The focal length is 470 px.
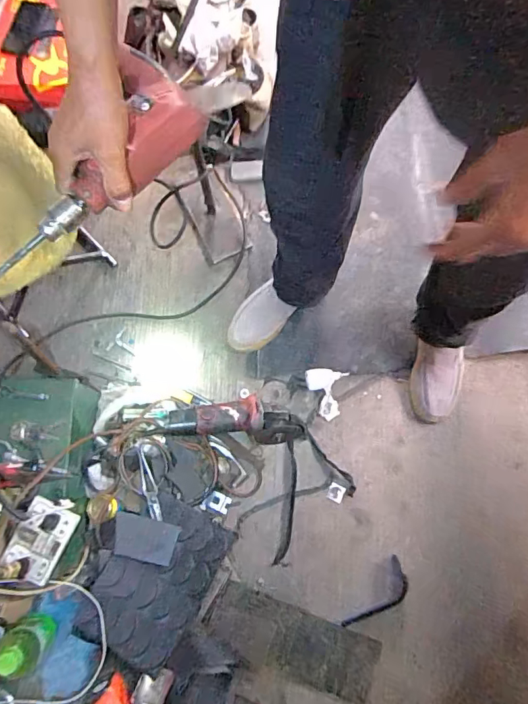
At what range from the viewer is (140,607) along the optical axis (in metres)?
0.756

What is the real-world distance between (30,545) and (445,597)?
733 millimetres

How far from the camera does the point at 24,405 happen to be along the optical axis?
2.619 feet

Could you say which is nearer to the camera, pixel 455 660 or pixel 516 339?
pixel 455 660

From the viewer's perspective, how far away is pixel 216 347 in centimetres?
100.1

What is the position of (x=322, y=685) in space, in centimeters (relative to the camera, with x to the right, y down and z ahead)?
(9.9, 57.0, 79.2)

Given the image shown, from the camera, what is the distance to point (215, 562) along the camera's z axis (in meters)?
0.814

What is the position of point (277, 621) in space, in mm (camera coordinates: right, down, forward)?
(23, 479, 822)

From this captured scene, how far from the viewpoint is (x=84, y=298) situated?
3.363 feet

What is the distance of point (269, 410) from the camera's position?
88.8 cm

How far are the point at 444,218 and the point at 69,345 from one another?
856mm

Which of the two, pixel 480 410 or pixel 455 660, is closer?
pixel 455 660

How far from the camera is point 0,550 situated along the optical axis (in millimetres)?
679

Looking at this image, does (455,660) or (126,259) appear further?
(126,259)

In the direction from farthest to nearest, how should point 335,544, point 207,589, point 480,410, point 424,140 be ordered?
1. point 424,140
2. point 480,410
3. point 335,544
4. point 207,589

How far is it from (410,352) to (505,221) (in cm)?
63.3

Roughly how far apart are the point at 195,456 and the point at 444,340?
20.71 inches

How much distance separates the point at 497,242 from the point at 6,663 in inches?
29.07

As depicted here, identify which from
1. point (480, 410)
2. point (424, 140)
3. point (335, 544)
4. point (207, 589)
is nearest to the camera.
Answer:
point (207, 589)

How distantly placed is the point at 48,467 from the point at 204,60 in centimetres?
94.9

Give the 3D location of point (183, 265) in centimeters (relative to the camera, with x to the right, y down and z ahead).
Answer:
(-18.4, -19.7, 106.1)

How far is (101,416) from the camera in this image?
34.71 inches

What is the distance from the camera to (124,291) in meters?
1.049
